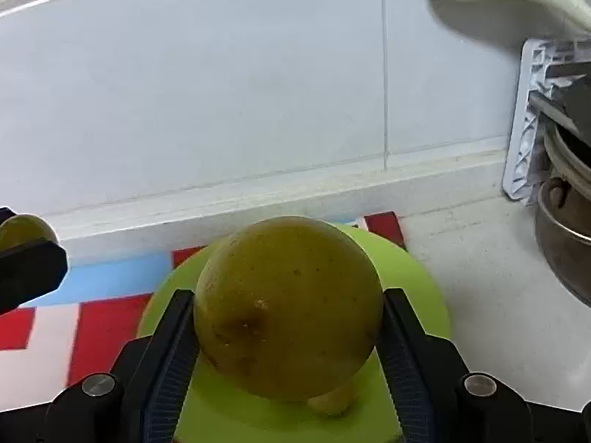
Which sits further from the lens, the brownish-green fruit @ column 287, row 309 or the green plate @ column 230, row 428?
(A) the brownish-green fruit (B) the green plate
(B) the green plate
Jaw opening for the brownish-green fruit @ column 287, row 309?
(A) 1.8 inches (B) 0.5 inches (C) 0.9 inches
(A) 1.8 inches
